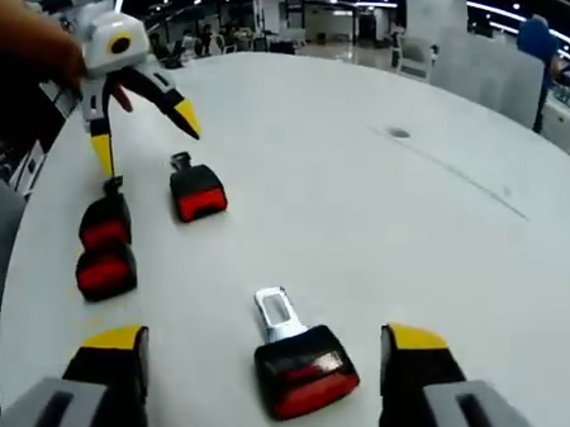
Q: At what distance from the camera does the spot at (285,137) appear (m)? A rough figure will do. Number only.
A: 0.40
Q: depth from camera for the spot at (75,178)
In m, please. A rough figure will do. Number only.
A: 0.33
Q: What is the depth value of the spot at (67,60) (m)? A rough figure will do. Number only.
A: 0.21
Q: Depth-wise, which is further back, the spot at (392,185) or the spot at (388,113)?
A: spot at (388,113)
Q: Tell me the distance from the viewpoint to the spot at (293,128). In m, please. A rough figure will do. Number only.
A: 0.43
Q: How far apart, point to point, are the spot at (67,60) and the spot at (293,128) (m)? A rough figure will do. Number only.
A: 0.36
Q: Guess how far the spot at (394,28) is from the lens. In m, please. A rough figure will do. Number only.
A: 4.19
